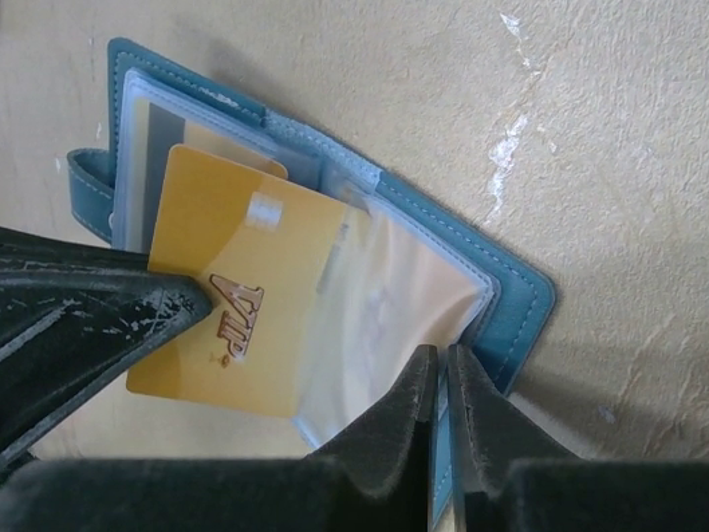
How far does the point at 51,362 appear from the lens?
171 mm

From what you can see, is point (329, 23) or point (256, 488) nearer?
point (256, 488)

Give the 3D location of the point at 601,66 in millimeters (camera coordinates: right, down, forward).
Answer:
(48, -40, 110)

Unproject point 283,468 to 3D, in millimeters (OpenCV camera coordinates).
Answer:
(-4, 12, 35)

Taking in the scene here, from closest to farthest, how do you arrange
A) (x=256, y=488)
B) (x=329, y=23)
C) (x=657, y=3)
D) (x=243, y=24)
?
(x=256, y=488) < (x=657, y=3) < (x=329, y=23) < (x=243, y=24)

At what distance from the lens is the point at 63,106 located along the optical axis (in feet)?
0.970

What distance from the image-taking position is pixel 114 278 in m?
0.165

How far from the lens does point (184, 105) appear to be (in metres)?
0.176

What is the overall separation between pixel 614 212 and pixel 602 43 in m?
0.033

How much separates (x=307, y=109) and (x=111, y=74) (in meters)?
0.063

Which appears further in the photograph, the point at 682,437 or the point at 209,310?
the point at 209,310

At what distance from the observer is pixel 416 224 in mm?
150

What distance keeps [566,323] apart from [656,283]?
0.023 metres

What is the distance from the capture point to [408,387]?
0.109 m

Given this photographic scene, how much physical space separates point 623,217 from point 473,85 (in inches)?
1.82

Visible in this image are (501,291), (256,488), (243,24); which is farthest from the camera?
(243,24)

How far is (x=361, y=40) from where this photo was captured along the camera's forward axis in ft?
0.507

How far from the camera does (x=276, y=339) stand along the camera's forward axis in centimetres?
18.3

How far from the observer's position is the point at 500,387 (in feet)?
0.459

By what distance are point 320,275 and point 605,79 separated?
95mm

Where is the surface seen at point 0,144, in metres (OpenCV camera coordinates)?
(-0.197, -0.068, 0.367)

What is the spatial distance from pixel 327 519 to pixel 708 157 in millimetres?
100

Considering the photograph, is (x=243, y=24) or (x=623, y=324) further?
(x=243, y=24)
